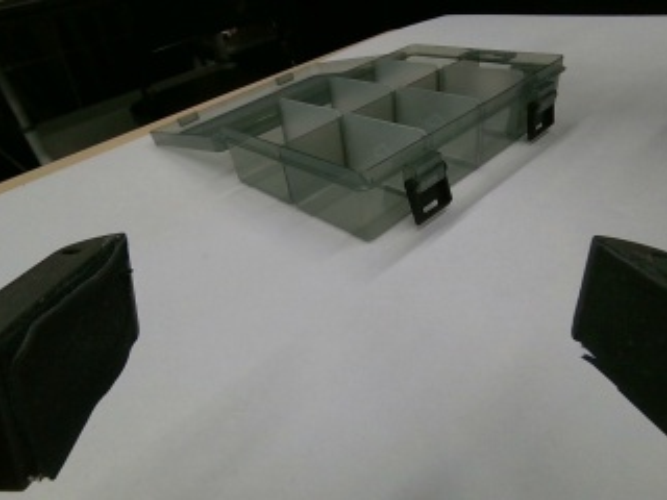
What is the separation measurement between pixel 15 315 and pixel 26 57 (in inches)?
68.55

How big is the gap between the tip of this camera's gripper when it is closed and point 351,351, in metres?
0.076

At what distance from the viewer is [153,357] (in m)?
0.190

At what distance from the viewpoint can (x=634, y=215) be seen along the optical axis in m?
0.224

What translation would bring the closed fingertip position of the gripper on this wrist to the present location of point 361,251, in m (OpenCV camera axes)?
(0.007, -0.002, 0.119)

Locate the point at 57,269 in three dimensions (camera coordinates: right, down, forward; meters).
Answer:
(-0.044, 0.003, 0.071)

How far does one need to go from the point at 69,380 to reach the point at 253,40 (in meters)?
1.724

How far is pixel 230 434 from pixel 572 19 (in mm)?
623

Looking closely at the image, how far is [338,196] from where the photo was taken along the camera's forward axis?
0.239 metres

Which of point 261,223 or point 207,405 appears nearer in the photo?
point 207,405

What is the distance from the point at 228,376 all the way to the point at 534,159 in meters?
0.223

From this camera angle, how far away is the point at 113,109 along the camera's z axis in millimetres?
1558

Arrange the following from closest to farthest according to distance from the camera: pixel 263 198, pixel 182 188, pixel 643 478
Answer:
pixel 643 478 → pixel 263 198 → pixel 182 188

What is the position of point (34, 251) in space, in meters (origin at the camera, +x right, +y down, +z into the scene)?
(-0.187, 0.001, 0.277)

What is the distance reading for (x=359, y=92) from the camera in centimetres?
32.0

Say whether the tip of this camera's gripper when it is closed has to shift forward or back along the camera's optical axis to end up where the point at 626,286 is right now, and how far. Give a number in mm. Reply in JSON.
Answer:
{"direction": "back", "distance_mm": 33}

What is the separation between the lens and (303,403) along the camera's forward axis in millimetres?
162

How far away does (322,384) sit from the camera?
167 mm

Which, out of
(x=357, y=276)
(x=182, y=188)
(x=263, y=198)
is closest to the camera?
(x=357, y=276)

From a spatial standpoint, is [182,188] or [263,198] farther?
[182,188]

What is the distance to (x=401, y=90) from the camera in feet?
0.951

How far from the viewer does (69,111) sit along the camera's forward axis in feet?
4.983

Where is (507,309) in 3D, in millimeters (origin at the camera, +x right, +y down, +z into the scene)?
(70, 24, 185)

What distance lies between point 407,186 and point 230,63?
5.195ft

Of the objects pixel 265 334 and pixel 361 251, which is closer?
pixel 265 334

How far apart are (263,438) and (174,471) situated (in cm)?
3.1

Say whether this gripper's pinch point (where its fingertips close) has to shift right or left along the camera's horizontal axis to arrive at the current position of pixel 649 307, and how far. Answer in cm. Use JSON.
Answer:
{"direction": "right", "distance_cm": 4.4}
